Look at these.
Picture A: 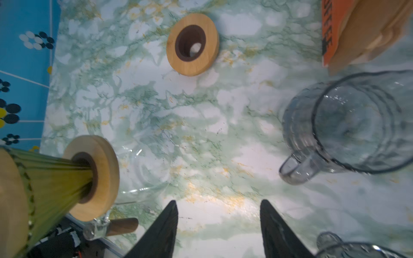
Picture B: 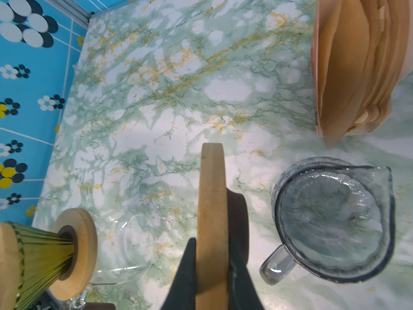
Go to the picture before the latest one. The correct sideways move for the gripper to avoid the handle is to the right.
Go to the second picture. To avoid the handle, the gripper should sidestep left.
